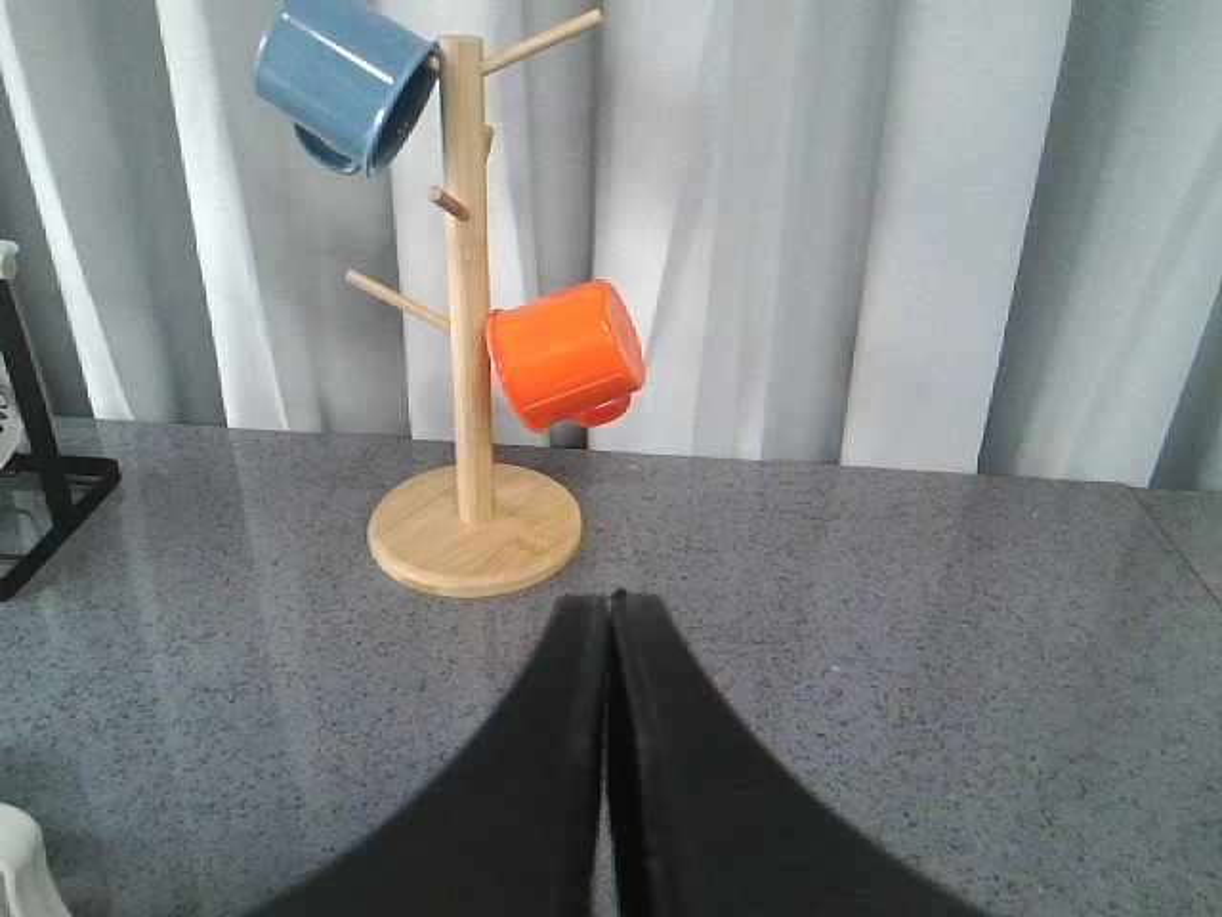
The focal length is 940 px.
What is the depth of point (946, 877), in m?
0.394
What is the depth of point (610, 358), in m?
0.501
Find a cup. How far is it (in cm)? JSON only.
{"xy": [340, 67], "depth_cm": 44.7}
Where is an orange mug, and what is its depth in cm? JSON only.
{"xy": [566, 352], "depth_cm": 49.8}
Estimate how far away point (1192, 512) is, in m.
0.643
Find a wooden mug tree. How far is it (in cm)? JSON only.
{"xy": [478, 526], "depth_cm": 57.9}
